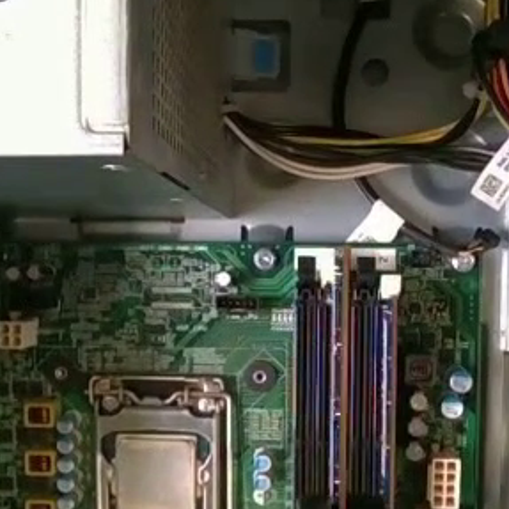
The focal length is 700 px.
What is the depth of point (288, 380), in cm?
26.0
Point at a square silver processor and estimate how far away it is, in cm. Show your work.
Position in the image: (155, 463)
Opposite edges: (114, 479), (197, 479)
Apparent size = 197 - 114 = 83 px
Actual size ≈ 3.1 cm
Depth = focal length · actual size / apparent size = 700 · 3.1 / 83 = 26.1 cm
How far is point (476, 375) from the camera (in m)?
0.258
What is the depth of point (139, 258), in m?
0.260
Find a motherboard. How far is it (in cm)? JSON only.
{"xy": [93, 415], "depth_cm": 26.2}
